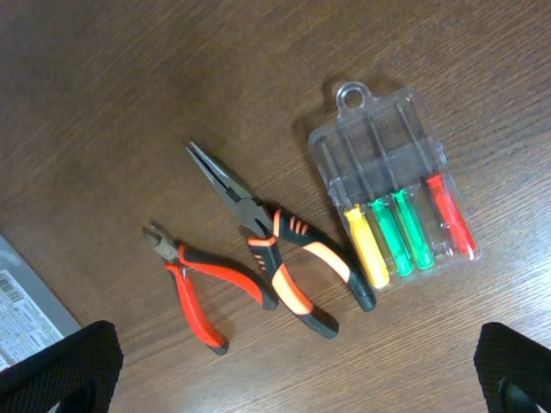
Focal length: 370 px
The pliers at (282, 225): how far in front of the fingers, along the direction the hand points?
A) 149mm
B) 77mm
A
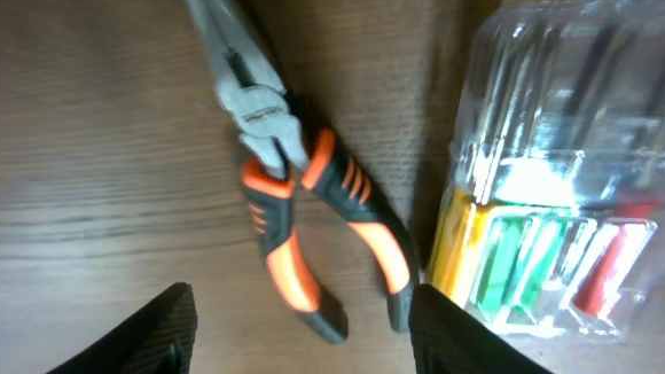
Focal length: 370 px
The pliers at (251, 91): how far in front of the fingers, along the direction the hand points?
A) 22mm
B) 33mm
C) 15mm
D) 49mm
B
